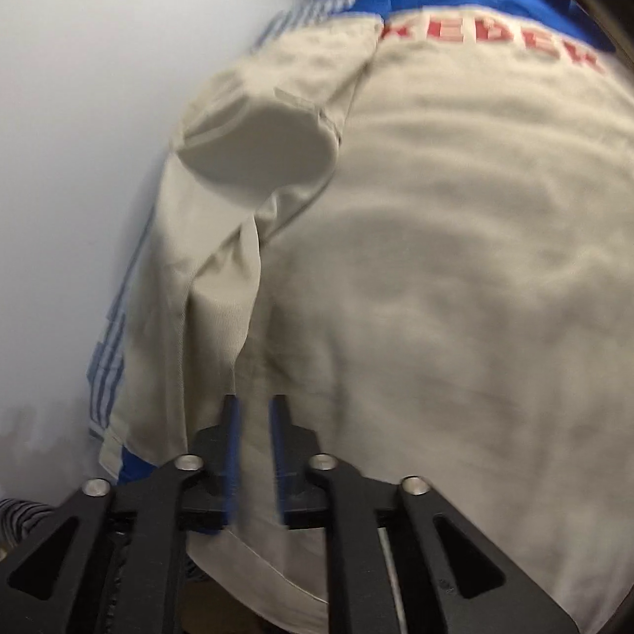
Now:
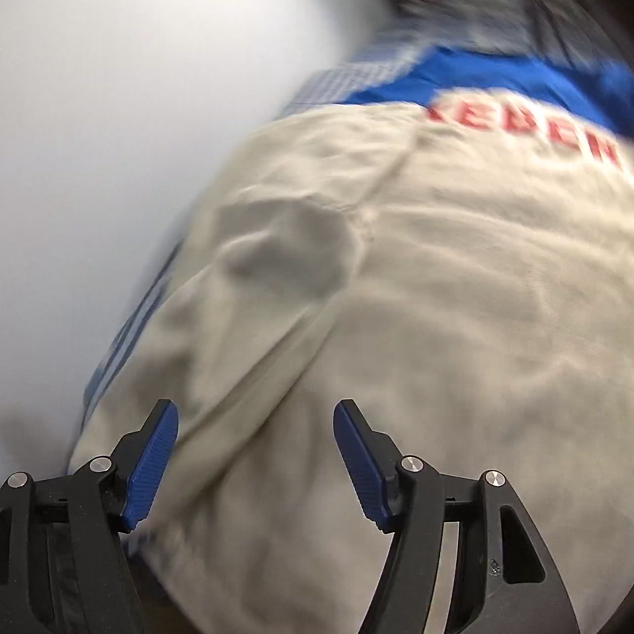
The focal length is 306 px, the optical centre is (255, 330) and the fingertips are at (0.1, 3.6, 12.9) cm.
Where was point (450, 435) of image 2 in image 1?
[487, 343]
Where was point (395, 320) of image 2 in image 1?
[403, 226]
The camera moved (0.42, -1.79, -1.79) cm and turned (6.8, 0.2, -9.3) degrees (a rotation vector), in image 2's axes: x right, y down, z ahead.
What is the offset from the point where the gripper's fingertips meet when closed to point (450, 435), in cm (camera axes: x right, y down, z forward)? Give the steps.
In image 1: (487, 343)
Lens distortion: too large to triangulate
Depth by eye ~ 12.5 cm
Right of the camera ~ 9.9 cm
Down from the camera ~ 5.3 cm
Offset = (right, down, depth) - fingertips = (9.9, 5.3, 12.5) - (0.1, 3.6, 12.9) = (9.8, 1.7, -0.4) cm
Between the fingers? no
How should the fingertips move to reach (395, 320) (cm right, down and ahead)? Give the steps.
In image 1: (403, 226)
Lens distortion: too large to triangulate
Depth by eye ~ 16.4 cm
Right of the camera ~ 8.2 cm
Down from the camera ~ -0.6 cm
Offset = (right, down, depth) - fingertips = (8.2, -0.6, 16.4) - (0.1, 3.6, 12.9) = (8.1, -4.2, 3.5) cm
Between the fingers? no
